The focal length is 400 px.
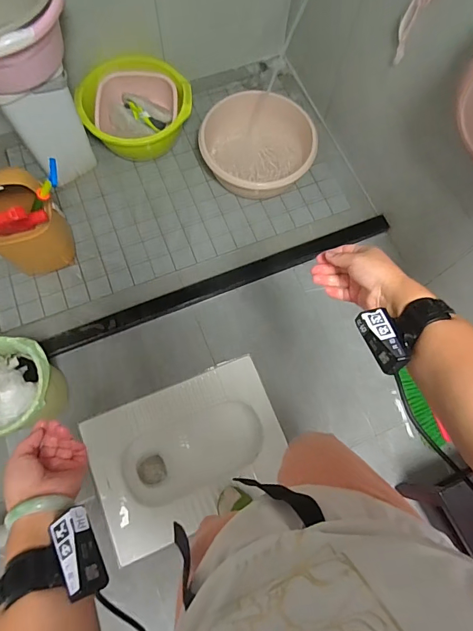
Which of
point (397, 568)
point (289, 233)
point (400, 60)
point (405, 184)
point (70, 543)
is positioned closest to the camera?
point (397, 568)

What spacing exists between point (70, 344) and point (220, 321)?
506 mm

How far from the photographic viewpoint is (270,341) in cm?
136.3

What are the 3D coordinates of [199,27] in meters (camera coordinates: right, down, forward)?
(-0.140, -1.086, 1.498)

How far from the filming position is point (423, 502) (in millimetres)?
1132

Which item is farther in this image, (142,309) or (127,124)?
(127,124)

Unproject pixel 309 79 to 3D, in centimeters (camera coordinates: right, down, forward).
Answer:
(29.3, -94.8, 160.0)

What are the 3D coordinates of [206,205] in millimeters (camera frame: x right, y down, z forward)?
(-112, -416, 1499)

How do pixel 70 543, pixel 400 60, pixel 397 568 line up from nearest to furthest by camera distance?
pixel 397 568, pixel 70 543, pixel 400 60

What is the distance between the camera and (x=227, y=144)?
1547mm

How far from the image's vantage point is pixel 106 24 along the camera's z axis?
1361 millimetres

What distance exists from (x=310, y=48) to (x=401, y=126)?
1.784 feet

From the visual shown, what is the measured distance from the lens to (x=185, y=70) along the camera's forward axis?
1573mm

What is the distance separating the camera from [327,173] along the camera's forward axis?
1543 mm

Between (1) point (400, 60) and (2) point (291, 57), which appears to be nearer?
(1) point (400, 60)

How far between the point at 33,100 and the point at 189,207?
0.584 meters

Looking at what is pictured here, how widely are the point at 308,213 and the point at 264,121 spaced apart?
1.309 ft

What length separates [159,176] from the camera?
60.48 inches

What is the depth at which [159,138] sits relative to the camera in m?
1.512

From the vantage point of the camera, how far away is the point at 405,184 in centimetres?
131.8

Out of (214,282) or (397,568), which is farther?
(214,282)

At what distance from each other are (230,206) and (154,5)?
0.732 metres

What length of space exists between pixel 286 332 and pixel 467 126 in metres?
0.762
